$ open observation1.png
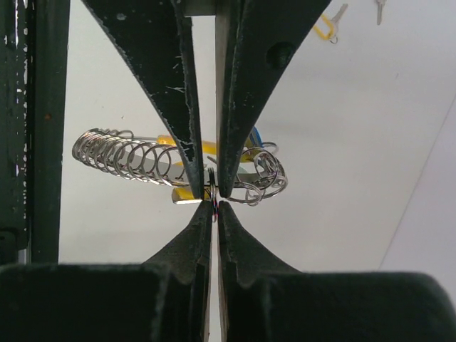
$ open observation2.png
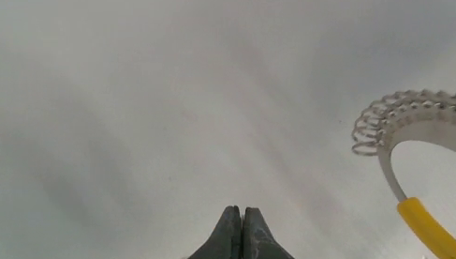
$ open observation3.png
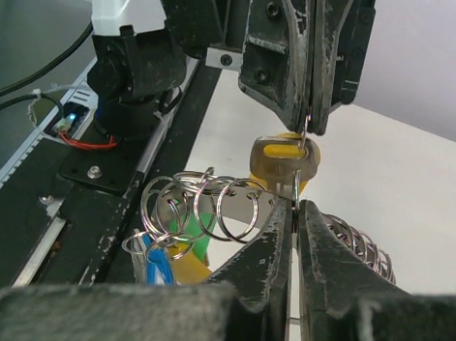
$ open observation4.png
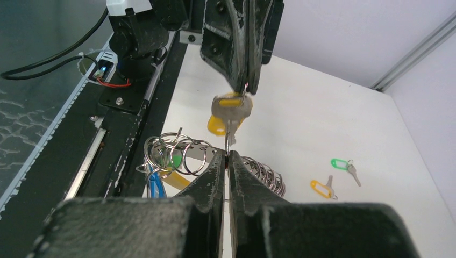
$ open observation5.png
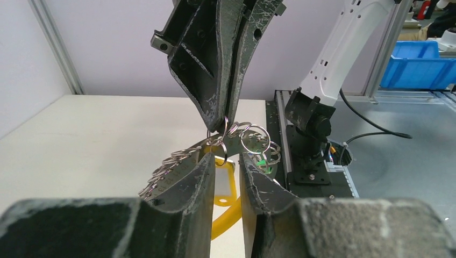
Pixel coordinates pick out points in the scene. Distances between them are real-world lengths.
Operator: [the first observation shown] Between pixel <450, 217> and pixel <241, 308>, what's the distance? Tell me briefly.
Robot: Close to 0.726 m.
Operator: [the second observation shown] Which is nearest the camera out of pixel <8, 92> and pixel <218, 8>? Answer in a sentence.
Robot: Pretty sure it's pixel <8, 92>.
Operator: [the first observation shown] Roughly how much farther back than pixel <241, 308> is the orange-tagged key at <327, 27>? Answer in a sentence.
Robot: The orange-tagged key at <327, 27> is 0.413 m farther back.
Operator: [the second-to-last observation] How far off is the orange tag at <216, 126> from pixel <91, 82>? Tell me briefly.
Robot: About 0.400 m, straight-line.
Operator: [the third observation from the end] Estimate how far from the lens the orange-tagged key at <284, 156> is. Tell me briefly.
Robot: 0.139 m.
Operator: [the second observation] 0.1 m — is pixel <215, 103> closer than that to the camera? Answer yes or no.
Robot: No
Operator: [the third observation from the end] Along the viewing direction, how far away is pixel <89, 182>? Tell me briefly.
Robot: Somewhere near 0.472 m.
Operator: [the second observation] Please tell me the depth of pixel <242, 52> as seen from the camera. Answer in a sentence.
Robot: It's roughly 0.299 m from the lens.
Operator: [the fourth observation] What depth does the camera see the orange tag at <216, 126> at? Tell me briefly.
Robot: 0.141 m from the camera.
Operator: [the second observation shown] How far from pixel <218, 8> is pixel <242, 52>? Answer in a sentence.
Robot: The distance is about 0.039 m.
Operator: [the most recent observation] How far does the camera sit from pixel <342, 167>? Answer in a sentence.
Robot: I'd estimate 0.498 m.
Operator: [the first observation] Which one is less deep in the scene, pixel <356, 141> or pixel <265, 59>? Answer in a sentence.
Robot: Pixel <265, 59> is closer.
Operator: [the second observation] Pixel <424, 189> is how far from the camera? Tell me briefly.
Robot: Close to 0.286 m.
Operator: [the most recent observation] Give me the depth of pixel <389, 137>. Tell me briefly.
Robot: Maybe 0.585 m.
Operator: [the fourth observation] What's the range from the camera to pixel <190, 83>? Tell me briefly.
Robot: About 0.525 m.
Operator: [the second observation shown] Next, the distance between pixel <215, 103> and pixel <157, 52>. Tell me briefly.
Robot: About 0.053 m.
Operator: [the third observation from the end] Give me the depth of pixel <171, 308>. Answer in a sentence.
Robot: It's about 0.034 m away.
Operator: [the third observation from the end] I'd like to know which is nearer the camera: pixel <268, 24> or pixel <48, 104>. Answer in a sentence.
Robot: It's pixel <268, 24>.
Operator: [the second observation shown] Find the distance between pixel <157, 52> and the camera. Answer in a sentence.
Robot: The depth is 0.288 m.
